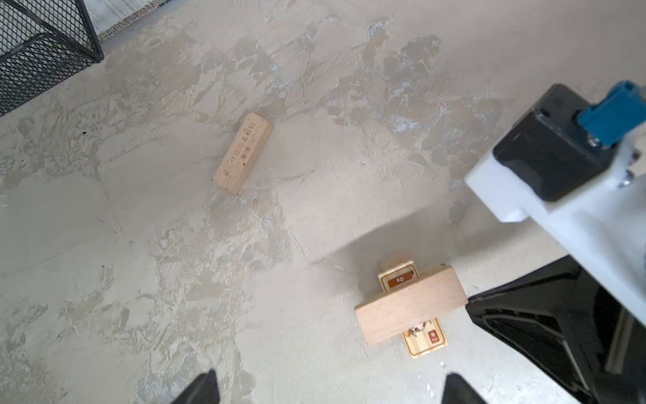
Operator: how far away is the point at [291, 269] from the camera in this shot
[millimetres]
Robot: 288 mm
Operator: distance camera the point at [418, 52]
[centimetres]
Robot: 29.0 cm
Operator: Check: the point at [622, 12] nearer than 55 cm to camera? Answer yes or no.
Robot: yes
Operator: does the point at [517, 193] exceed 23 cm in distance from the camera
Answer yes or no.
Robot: no
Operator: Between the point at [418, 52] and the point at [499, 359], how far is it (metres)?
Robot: 0.267 m
